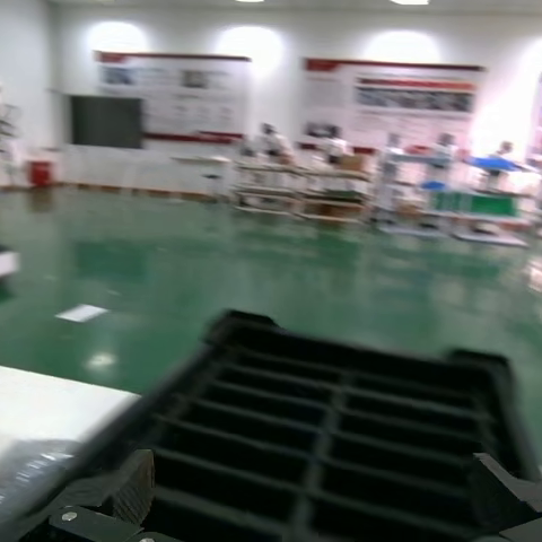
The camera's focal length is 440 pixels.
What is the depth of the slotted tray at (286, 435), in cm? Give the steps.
True span ~ 33.8 cm
Edge pixels: (110, 426), (519, 426)
Span in pixels = 519 - 110 = 409 px
Depth = focal length * true span / span in pixels = 440 * 33.8 / 409 = 36.4 cm
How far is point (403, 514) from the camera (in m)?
0.312
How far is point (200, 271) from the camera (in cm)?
405.6
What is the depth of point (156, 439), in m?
0.371
